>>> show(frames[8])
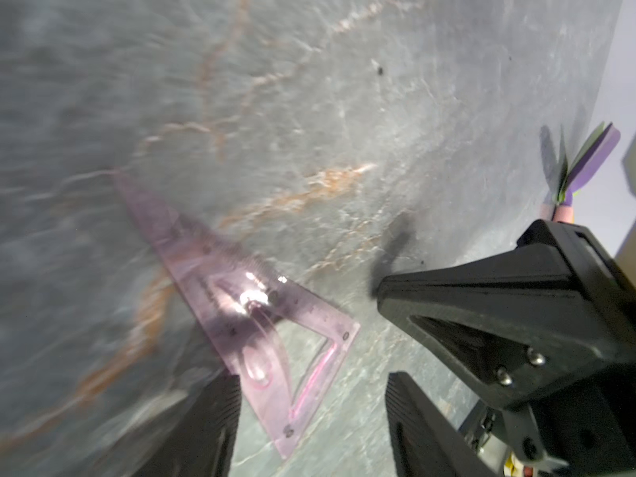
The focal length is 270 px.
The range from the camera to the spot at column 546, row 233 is 5.2 inches.
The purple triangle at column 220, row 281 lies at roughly 3.3 inches from the camera.
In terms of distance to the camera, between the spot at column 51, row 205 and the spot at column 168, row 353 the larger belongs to the spot at column 168, row 353.
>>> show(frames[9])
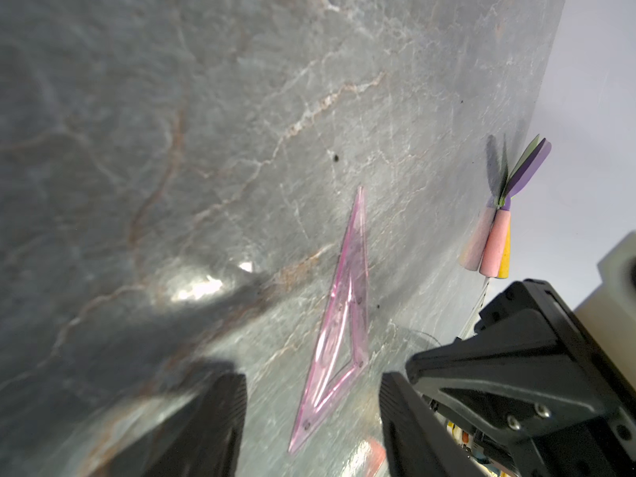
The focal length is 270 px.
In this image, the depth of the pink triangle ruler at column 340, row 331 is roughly 5.8 inches.
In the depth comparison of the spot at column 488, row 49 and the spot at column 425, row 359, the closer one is the spot at column 425, row 359.
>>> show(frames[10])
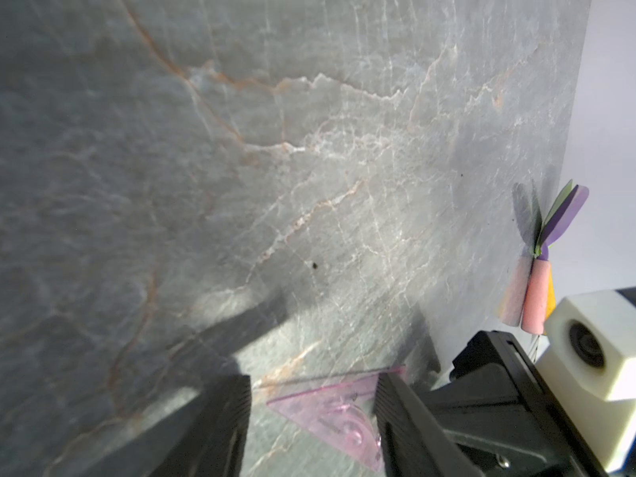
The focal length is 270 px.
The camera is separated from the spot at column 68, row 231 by 2.3 inches.
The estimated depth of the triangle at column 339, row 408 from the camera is 5.6 inches.
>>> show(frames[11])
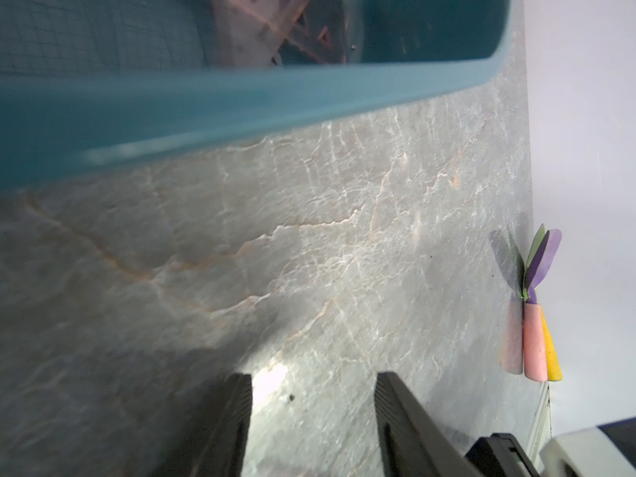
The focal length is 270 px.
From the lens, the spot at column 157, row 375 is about 3.1 inches away.
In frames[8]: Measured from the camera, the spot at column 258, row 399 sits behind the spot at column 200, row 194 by 1.3 inches.
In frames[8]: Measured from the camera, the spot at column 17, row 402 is 2.3 inches away.
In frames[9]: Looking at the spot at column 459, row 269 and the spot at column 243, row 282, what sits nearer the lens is the spot at column 243, row 282.
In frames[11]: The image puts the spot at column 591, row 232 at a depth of 17.1 inches.
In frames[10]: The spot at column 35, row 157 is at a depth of 2.1 inches.
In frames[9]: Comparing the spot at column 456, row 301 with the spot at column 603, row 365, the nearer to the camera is the spot at column 603, row 365.
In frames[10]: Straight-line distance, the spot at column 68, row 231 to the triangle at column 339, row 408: 5.4 inches.
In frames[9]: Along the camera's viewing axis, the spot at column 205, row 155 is 2.6 inches out.
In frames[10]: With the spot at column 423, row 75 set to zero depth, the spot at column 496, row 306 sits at 6.6 inches.
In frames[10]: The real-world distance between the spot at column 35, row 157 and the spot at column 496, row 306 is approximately 14.6 inches.
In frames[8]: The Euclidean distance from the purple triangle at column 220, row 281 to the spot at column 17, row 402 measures 2.0 inches.
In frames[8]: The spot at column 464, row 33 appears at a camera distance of 5.6 inches.
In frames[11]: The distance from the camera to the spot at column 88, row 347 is 2.7 inches.
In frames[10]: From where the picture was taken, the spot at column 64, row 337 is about 2.4 inches away.
